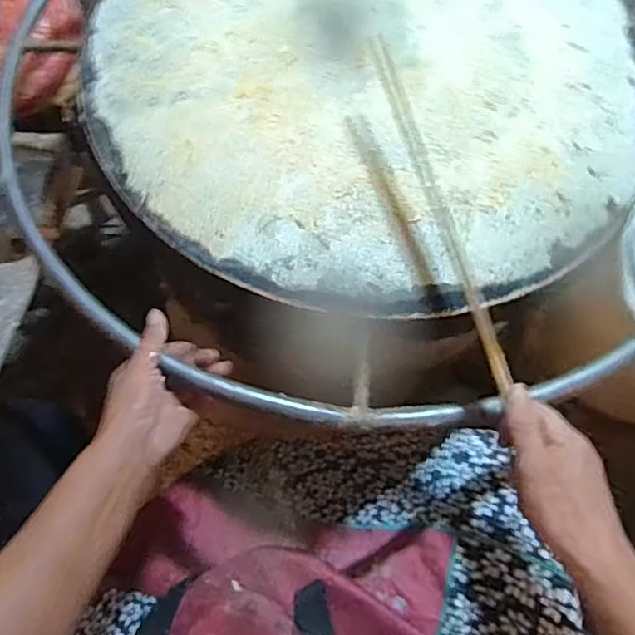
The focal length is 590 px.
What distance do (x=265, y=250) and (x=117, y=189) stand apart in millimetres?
163

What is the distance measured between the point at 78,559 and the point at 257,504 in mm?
326

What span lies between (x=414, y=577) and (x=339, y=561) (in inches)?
4.12

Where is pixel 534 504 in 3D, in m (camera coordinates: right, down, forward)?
(0.145, 0.120, 0.450)

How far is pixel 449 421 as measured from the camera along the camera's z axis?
0.55 m

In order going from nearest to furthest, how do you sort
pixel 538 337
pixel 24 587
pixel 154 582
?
pixel 24 587 → pixel 154 582 → pixel 538 337

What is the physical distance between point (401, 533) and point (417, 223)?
30.1cm

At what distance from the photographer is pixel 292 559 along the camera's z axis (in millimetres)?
614

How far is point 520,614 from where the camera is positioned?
56.3 cm

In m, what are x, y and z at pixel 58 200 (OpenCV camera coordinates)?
(-0.343, -0.156, 0.735)

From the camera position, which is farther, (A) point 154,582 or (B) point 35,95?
(B) point 35,95

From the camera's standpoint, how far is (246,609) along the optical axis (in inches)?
19.11

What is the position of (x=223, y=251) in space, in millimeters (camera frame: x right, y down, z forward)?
(-90, -66, 550)

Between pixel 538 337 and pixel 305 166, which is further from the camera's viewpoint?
pixel 538 337

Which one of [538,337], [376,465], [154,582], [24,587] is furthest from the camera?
[538,337]

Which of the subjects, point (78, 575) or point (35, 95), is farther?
point (35, 95)

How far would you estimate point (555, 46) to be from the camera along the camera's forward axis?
2.157 feet

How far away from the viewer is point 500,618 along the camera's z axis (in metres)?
0.56

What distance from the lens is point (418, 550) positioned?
0.60 meters

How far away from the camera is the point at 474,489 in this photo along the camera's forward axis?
60.4 centimetres

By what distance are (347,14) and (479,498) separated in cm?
52.3

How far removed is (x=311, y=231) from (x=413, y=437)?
259mm

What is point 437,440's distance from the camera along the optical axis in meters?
0.66
